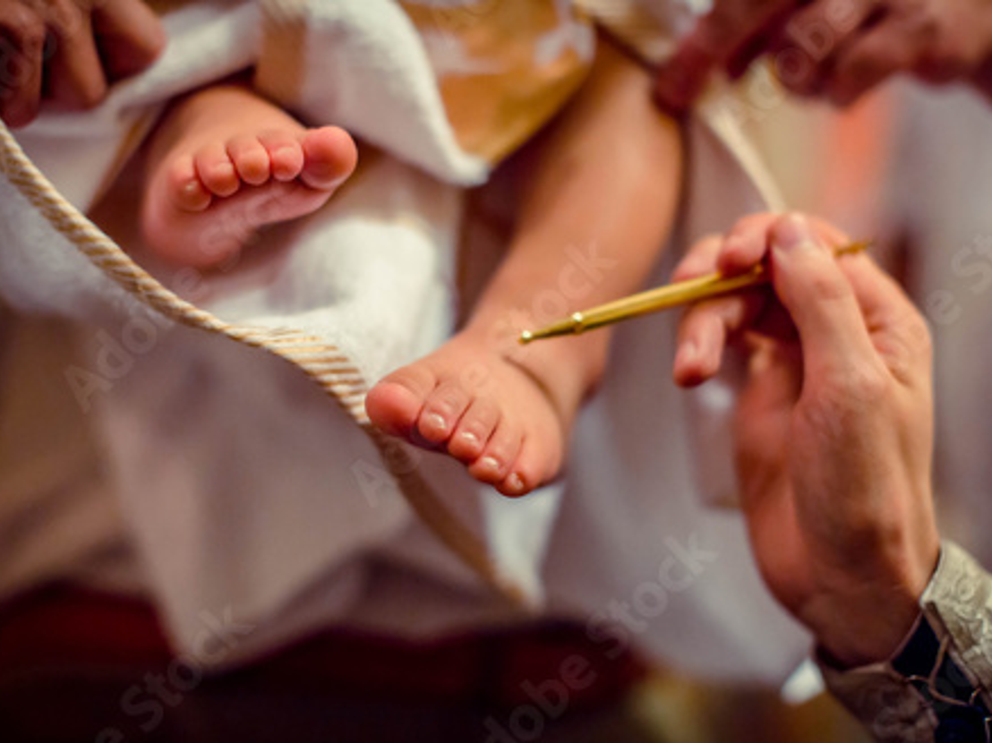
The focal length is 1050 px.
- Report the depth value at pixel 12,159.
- 10.4 in.
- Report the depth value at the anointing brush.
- 12.1 in.
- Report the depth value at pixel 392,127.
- 11.9 in.
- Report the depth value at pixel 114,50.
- 10.9 in.
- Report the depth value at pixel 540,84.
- 13.2 in.
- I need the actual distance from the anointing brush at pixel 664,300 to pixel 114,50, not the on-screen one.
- 6.5 in.
